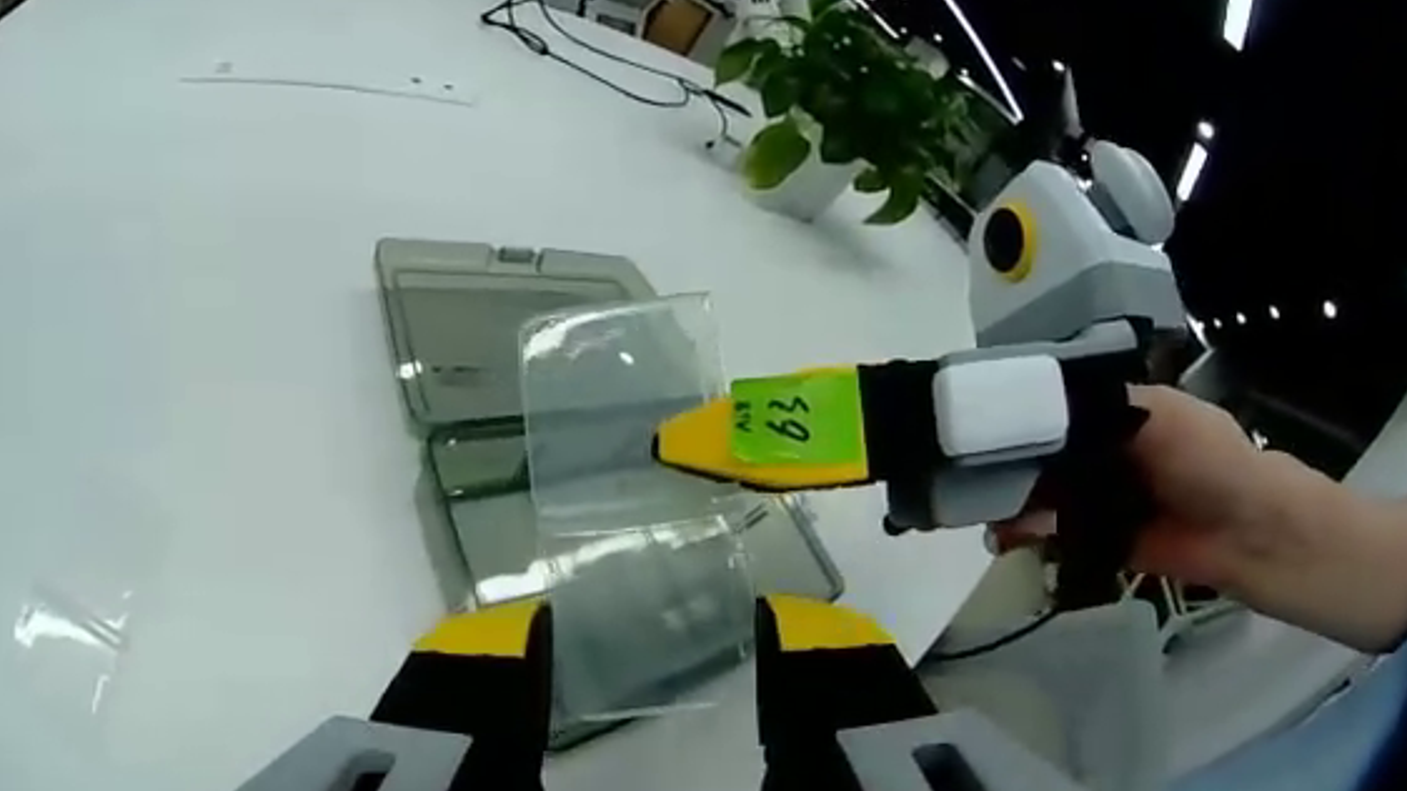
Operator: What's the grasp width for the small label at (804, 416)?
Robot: 2.0 centimeters.
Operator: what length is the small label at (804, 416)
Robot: 2.9 centimeters.
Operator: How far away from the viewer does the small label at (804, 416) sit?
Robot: 11.5 centimeters.
